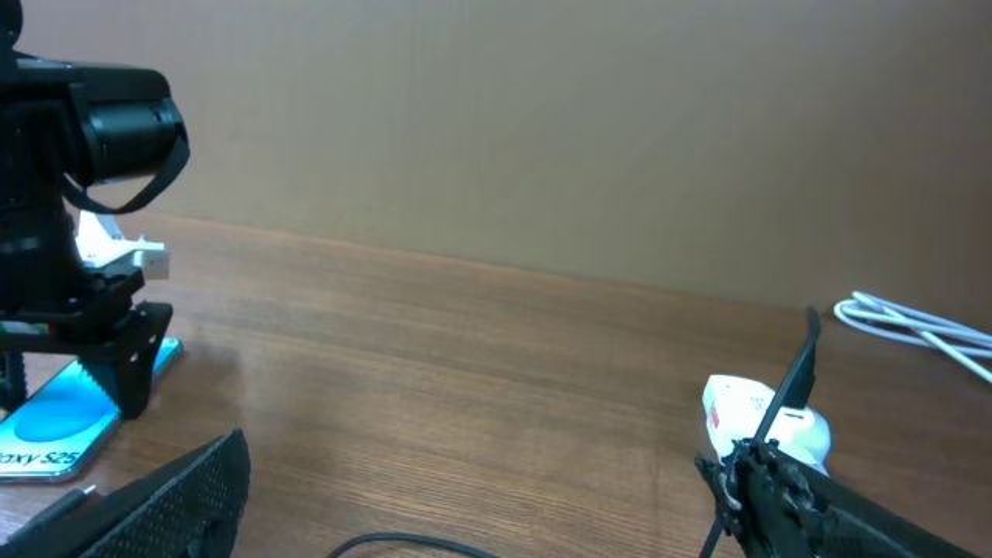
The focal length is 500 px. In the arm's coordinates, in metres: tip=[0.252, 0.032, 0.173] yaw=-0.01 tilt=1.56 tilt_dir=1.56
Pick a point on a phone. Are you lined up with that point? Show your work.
Phone: pixel (45, 427)
Going straight down, the gripper lands: below the image
Error right in the image ≈ -0.274 m
Error up in the image ≈ 0.175 m
Image right, in the arm's axes = (cos(yaw), sin(yaw)) = (cos(-0.01), sin(-0.01)) = (1.000, -0.010)
Image up, in the arm's axes = (-sin(yaw), cos(yaw)) = (0.010, 1.000)
Move = error right × image right + error up × image up = -0.274 × (1.000, -0.010) + 0.175 × (0.010, 1.000) = (-0.272, 0.178) m
New position = tip + move = (0.252, 0.032) + (-0.272, 0.178) = (-0.020, 0.210) m
Distance to move = √((-0.272)² + 0.178²) = 0.325 m
Lined up (within 0.02 m)? 0.325 ≥ 0.02, so no
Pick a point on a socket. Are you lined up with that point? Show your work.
Socket: pixel (744, 417)
Going straight down, the gripper lands: below the image
Error right in the image ≈ 0.182 m
Error up in the image ≈ 0.195 m
Image right, in the arm's axes = (cos(yaw), sin(yaw)) = (cos(-0.01), sin(-0.01)) = (1.000, -0.010)
Image up, in the arm's axes = (-sin(yaw), cos(yaw)) = (0.010, 1.000)
Move = error right × image right + error up × image up = 0.182 × (1.000, -0.010) + 0.195 × (0.010, 1.000) = (0.184, 0.193) m
New position = tip + move = (0.252, 0.032) + (0.184, 0.193) = (0.436, 0.225) m
Distance to move = √(0.184² + 0.193²) = 0.267 m
Lined up (within 0.02 m)? 0.267 ≥ 0.02, so no
